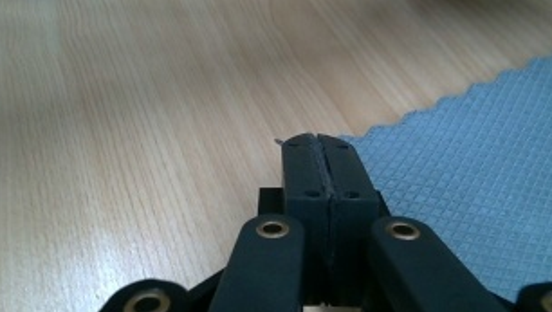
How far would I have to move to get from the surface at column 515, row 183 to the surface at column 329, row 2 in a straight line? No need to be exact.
roughly 116 millimeters
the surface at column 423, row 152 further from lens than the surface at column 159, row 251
yes
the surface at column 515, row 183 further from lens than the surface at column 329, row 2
no
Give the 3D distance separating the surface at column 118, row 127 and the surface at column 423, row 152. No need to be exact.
roughly 115 millimeters
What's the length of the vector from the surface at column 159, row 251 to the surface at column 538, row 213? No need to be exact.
roughly 128 millimeters
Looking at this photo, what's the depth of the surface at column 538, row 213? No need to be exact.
roughly 133 millimeters
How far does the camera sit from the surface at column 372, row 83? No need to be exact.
roughly 163 millimeters
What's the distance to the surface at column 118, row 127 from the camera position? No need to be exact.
roughly 149 millimeters
